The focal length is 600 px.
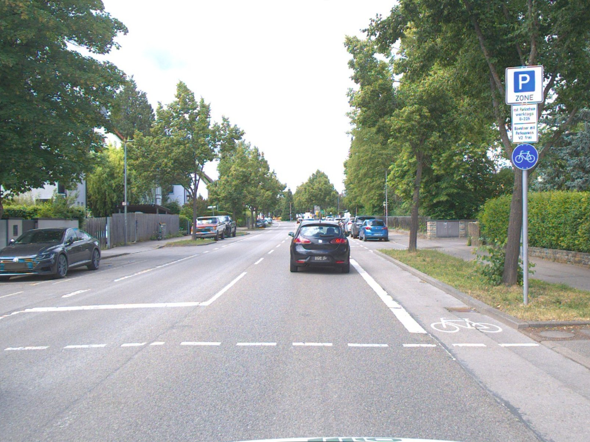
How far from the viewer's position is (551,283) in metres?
13.0

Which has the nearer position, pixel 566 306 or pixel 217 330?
pixel 217 330

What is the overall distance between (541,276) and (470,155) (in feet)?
81.7

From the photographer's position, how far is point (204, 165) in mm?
41652

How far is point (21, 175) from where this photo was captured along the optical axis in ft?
67.4

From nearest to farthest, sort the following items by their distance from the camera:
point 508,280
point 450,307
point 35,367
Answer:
1. point 35,367
2. point 450,307
3. point 508,280

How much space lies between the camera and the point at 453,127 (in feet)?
72.8

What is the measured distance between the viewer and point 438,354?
22.5 ft

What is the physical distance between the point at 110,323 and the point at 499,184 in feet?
117

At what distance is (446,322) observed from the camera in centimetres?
891

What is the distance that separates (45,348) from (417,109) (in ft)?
56.2

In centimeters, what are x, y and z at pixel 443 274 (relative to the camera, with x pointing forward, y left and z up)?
(1566, -393, -135)

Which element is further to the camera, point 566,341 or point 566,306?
point 566,306

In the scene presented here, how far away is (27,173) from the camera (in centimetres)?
2061

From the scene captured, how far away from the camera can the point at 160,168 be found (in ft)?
128

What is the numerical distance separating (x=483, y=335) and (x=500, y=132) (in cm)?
611

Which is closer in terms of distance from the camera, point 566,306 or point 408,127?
point 566,306

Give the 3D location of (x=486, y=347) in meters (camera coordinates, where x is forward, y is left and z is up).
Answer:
(7.14, -2.32, -1.46)

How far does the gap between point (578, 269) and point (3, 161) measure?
17.9 m

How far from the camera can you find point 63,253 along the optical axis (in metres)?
17.7

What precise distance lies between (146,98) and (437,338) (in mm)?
72498

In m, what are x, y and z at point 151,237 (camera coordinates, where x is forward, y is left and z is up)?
(44.26, 10.53, -1.12)

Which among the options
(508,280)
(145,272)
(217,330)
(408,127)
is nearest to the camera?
(217,330)
